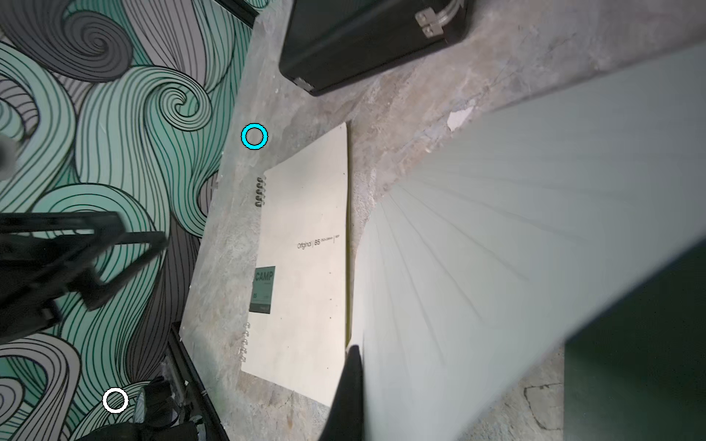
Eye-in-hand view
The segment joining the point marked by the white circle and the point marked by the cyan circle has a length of 61 cm.
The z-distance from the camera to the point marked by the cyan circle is 47 cm.
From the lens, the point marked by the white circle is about 53 cm away.
